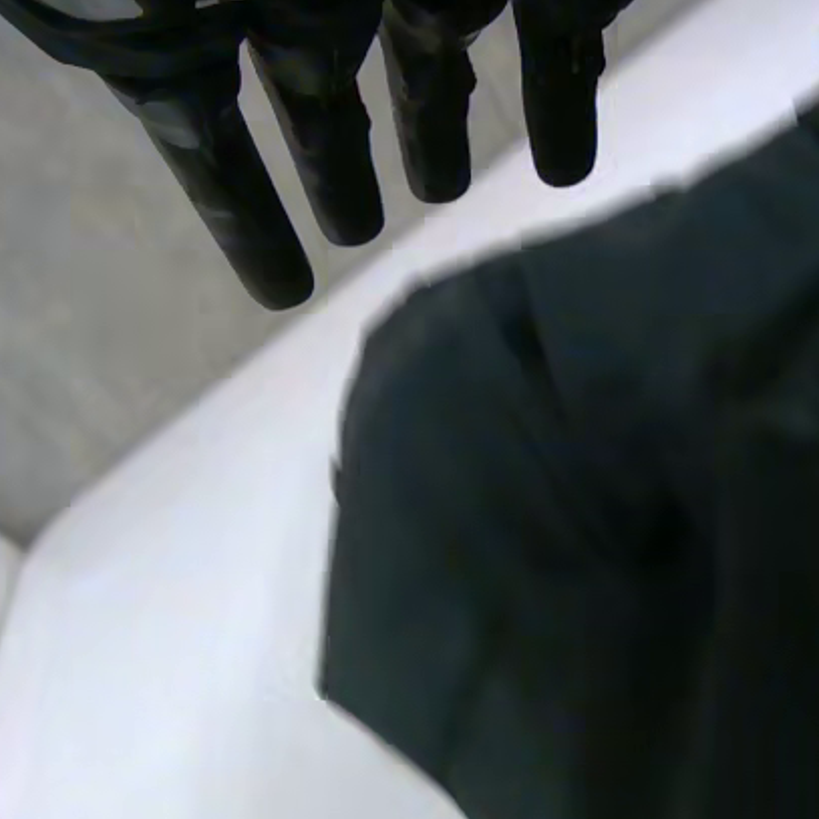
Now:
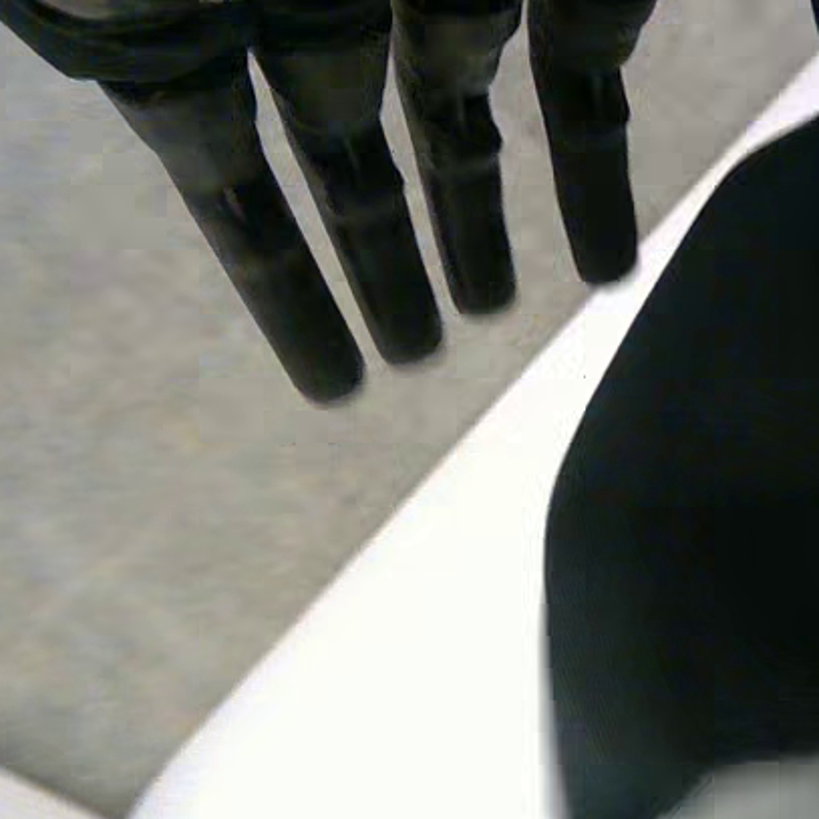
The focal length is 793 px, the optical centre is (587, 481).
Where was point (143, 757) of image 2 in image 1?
[49, 496]
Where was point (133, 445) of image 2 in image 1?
[65, 221]
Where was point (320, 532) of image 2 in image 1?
[229, 330]
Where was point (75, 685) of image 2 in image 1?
out of view
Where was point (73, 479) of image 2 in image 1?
[4, 242]
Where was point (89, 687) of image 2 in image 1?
[5, 428]
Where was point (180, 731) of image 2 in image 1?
[84, 479]
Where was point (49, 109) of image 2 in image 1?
out of view
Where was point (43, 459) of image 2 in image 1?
out of view
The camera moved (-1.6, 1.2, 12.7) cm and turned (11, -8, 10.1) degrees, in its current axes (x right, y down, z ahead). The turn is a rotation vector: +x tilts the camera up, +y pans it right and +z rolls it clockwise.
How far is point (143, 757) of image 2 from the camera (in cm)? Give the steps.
In image 1: (49, 496)
Lens distortion: small
Without the rotation = (49, 496) rotated by (-11, 8, -10.1) degrees = (206, 724)
Shift in x = 206 - 143 = 63 px
Pixels from centre = 206 - 587 = -381 px
Depth = (focal length * move right - pixels from centre * move ahead) / shift = (793 * (-1.6) - (-381) * 12.7) / 63 = (-1268.8 - (-4838.7)) / 63 = 3569.9 / 63 = 56.7 cm
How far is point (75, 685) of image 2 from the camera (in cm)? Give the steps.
In image 1: out of view, so can't triangulate
Estimated depth ≈ 55.1 cm
